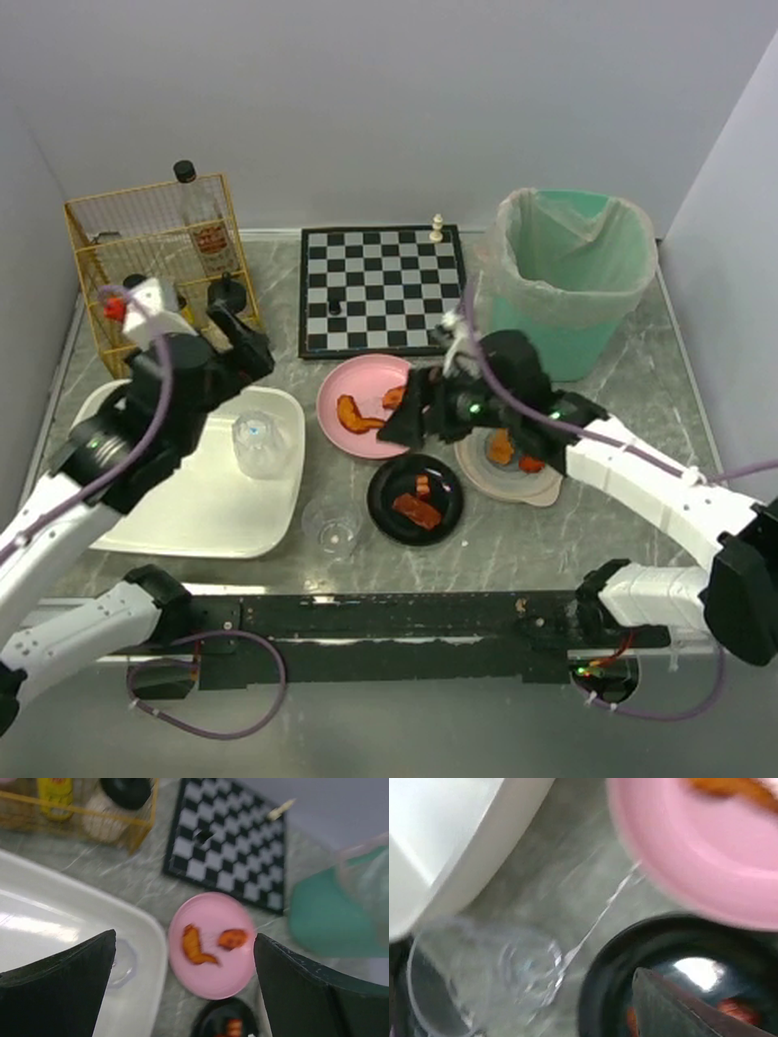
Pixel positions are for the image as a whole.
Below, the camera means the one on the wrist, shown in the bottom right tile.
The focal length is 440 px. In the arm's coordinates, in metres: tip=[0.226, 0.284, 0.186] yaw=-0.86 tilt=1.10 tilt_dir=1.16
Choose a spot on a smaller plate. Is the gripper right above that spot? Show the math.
Smaller plate: pixel (604, 1004)
Where the gripper would land: (691, 965)
Error right in the picture: about -0.056 m
Error up in the picture: about -0.028 m
Picture right, in the arm's axes = (cos(yaw), sin(yaw)) = (cos(-0.86), sin(-0.86)) = (0.652, -0.758)
Picture up, in the arm's axes = (-sin(yaw), cos(yaw)) = (0.758, 0.652)
Move = error right * picture right + error up * picture up = -0.056 * (0.652, -0.758) + (-0.028) * (0.758, 0.652) = (-0.058, 0.024) m
Target = tip + move = (0.226, 0.284) + (-0.058, 0.024) = (0.168, 0.308) m
Distance to move = sqrt((-0.058)^2 + 0.024^2) = 0.063 m
Lined up (within 0.02 m)? 0.063 >= 0.02, so no
